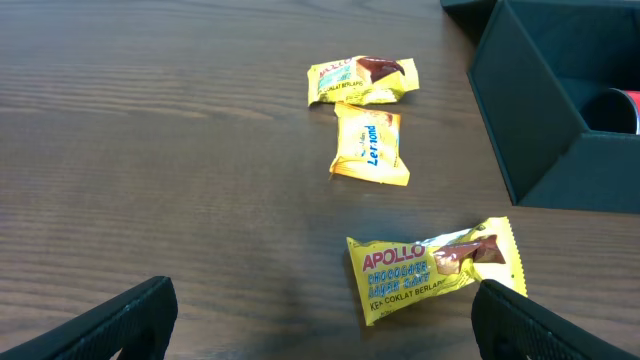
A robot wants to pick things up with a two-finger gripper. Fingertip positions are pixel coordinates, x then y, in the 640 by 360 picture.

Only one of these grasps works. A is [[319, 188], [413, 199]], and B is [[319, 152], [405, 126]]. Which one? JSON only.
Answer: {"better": "B", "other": "misses"}

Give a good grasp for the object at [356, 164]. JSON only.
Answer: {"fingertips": [[323, 138], [408, 153]]}

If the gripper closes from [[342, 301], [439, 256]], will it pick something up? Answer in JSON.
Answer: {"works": false, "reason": "finger_hits_object"}

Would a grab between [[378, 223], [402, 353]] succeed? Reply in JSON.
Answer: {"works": true}

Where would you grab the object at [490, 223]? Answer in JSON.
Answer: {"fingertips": [[416, 233], [440, 319]]}

